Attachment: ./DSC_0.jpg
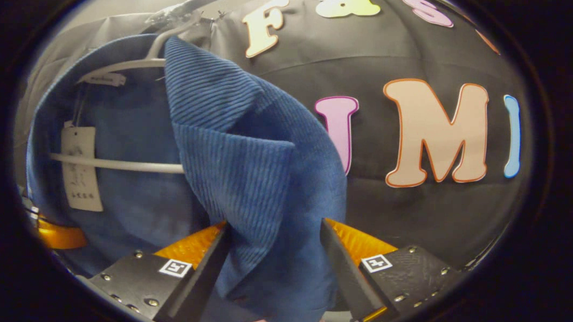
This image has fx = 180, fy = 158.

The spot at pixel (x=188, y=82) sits 3.2 inches from the camera.
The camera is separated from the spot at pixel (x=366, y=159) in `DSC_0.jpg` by 16.3 inches.
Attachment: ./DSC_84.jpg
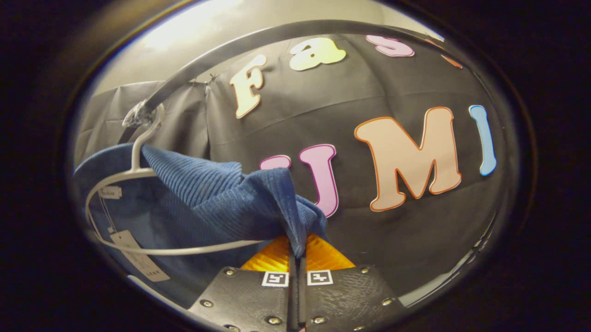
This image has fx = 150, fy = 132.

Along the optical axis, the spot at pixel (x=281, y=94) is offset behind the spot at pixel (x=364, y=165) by 4.3 inches.
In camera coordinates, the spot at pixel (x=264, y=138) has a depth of 21.8 inches.
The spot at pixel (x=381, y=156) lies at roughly 14.4 inches from the camera.
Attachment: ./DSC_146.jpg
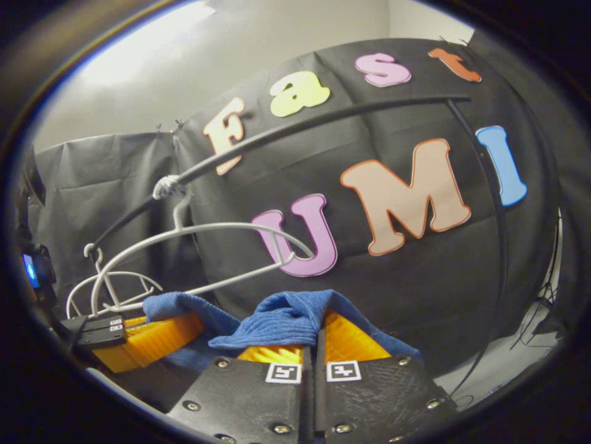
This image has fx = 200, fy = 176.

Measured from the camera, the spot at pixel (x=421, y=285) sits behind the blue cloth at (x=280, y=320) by 15.8 inches.
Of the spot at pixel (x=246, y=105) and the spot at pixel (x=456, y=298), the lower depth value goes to the spot at pixel (x=456, y=298).
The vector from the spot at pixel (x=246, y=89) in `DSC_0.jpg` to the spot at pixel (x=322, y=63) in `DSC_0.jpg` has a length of 17.4 inches.
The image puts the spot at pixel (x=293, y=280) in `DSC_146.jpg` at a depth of 26.7 inches.
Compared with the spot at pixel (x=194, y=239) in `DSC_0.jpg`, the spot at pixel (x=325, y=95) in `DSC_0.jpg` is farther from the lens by 13.5 inches.
